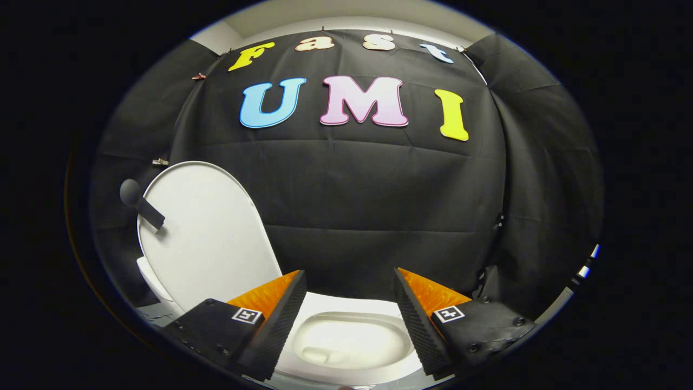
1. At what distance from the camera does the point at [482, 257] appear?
The estimated depth of the point at [482, 257] from the camera is 724 mm.
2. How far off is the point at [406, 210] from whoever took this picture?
The point at [406, 210] is at a depth of 684 mm.
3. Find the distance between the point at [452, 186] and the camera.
The point at [452, 186] lies at roughly 678 mm from the camera.
